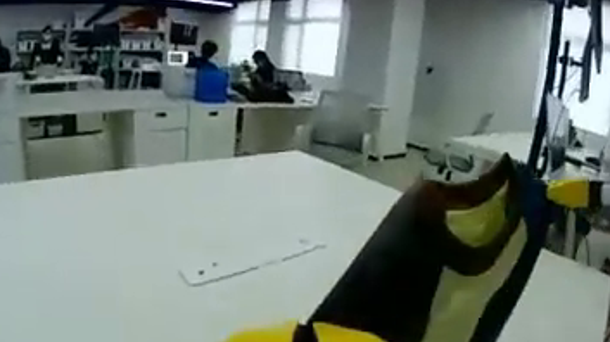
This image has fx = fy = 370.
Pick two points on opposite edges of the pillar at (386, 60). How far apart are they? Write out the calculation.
Actual span ~ 101.9 cm
Edge pixels: (344, 55), (418, 65)
Apparent span = sqrt((418 - 344)**2 + (65 - 55)**2) = 75 px
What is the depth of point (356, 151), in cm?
313.0
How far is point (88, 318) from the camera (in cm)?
41.7
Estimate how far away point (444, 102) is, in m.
5.027
